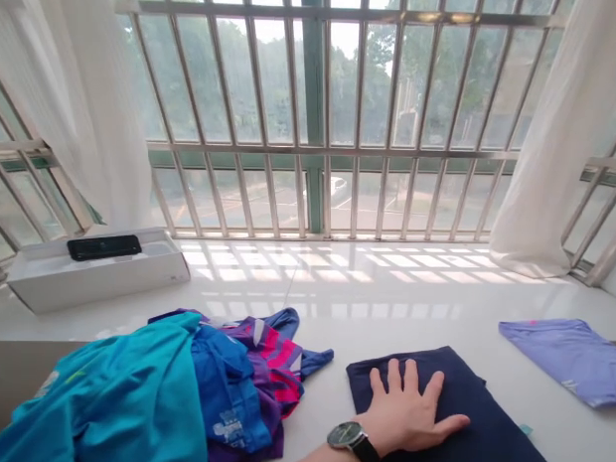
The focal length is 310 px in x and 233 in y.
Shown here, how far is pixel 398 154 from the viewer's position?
1087 mm

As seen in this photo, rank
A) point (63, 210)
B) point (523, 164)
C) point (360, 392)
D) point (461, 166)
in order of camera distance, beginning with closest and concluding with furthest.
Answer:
1. point (360, 392)
2. point (523, 164)
3. point (461, 166)
4. point (63, 210)

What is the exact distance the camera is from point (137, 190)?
1.13 meters

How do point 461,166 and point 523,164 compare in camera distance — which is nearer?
point 523,164

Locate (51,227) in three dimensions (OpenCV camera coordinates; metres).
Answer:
(-0.864, 0.000, 1.216)

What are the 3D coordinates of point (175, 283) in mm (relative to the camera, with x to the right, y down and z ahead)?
(-381, 208, 946)

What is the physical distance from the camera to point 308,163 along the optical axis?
1.19 meters

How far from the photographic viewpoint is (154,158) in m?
1.14

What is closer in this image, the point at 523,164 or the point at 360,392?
the point at 360,392

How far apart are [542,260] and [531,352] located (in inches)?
24.33

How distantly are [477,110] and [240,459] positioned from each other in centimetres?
121.8

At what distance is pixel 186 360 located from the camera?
379mm

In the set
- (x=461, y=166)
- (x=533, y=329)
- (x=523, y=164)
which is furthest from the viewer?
(x=461, y=166)

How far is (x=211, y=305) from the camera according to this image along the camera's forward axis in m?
1.62

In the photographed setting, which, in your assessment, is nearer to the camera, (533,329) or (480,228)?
(533,329)

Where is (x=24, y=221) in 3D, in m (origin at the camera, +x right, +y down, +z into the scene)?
(-0.881, -0.020, 1.138)

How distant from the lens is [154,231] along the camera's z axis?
42.74 inches

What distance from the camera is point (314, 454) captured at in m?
0.26

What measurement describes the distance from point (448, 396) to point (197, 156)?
1.16 meters

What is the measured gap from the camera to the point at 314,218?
4.195ft

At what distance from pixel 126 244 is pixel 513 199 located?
1.22m

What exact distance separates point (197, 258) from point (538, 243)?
3.882 ft

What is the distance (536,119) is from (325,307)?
4.090 feet
